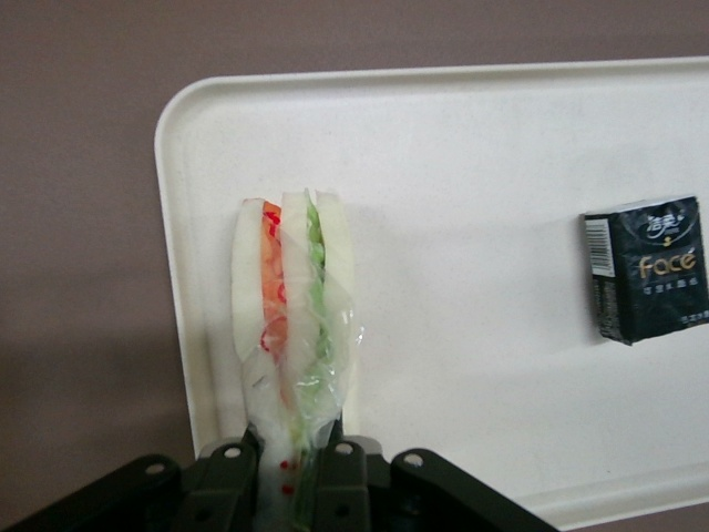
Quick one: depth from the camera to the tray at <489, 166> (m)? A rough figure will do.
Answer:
About 0.24 meters
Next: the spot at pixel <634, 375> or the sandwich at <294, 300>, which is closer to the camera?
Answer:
The sandwich at <294, 300>
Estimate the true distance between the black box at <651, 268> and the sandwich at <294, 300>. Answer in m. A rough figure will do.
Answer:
About 0.19 meters
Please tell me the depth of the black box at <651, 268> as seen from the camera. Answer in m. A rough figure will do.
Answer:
About 0.22 meters
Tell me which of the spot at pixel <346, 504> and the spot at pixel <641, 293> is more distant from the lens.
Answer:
The spot at pixel <641, 293>
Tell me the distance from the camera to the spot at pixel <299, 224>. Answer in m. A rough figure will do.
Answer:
About 0.17 meters
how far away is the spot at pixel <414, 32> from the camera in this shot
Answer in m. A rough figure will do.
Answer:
About 0.23 meters
